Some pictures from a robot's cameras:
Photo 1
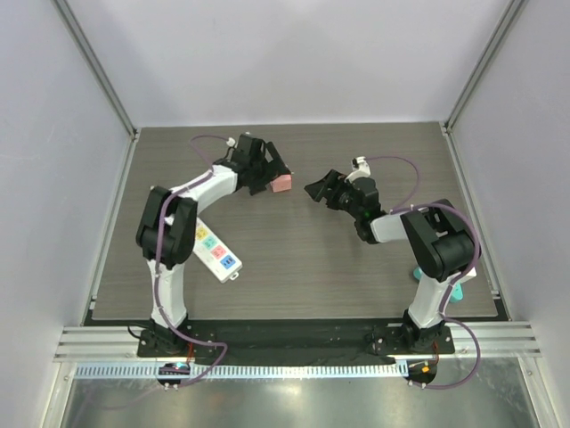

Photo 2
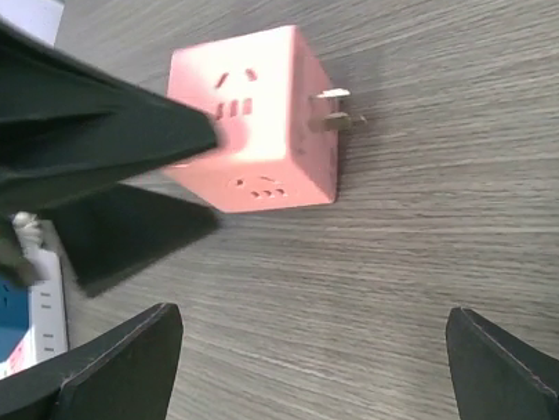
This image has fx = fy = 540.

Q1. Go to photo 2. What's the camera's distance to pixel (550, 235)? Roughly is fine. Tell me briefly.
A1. Pixel (550, 235) appears at a camera distance of 176 mm.

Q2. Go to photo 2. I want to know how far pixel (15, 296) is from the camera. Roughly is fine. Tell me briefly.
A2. Pixel (15, 296) sits 440 mm from the camera.

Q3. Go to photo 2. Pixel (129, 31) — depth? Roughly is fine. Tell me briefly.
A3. Pixel (129, 31) is at a depth of 522 mm.

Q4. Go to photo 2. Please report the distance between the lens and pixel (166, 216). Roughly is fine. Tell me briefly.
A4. From the lens, pixel (166, 216) is about 284 mm away.

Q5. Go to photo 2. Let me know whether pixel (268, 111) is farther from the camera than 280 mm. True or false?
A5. false

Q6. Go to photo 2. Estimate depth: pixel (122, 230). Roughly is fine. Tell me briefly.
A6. Along the camera's viewing axis, pixel (122, 230) is 279 mm out.

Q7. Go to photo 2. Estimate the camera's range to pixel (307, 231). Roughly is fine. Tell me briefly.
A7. The range from the camera to pixel (307, 231) is 267 mm.

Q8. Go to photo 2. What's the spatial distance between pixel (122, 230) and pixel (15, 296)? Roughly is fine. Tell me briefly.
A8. The estimated distance from pixel (15, 296) to pixel (122, 230) is 216 mm.

